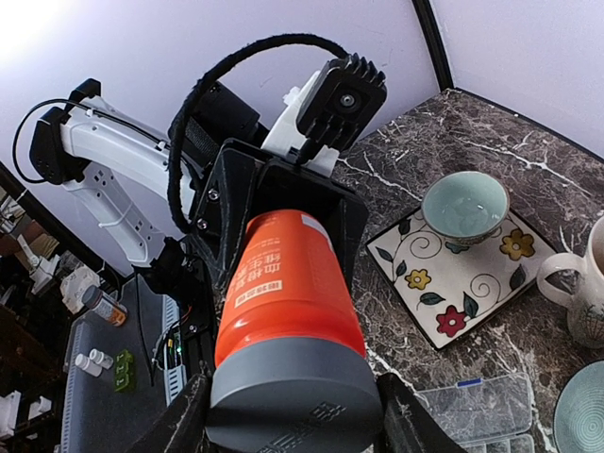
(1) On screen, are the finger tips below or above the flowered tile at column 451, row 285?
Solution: below
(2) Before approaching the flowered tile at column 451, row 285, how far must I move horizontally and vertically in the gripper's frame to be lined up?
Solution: right by 20 cm and down by 14 cm
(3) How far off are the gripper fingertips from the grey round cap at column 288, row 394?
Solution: 3 cm
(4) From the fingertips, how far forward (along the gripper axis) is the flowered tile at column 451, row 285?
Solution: 25 cm
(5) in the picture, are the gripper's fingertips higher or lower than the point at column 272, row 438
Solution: higher
